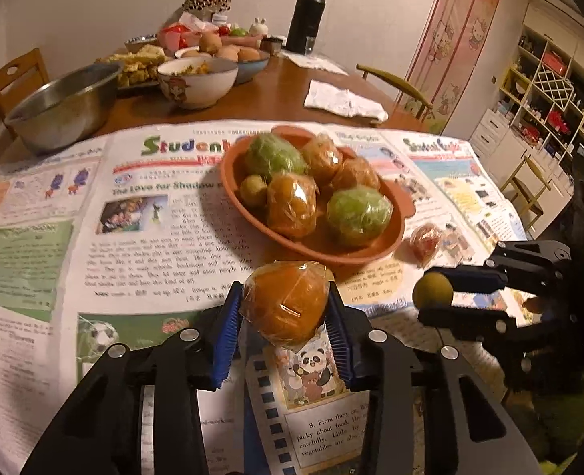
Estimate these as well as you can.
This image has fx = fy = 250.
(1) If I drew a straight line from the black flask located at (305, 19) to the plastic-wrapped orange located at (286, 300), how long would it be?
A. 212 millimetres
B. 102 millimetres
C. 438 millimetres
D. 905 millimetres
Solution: D
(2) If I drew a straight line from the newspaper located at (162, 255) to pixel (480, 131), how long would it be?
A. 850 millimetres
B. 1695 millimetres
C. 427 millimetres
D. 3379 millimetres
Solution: D
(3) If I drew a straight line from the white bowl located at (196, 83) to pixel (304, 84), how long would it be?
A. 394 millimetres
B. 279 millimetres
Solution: B
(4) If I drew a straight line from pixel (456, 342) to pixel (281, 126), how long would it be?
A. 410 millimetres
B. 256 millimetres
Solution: B
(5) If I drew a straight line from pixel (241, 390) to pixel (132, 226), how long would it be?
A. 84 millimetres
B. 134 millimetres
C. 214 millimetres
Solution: B
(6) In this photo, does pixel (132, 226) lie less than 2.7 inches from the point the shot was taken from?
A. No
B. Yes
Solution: A
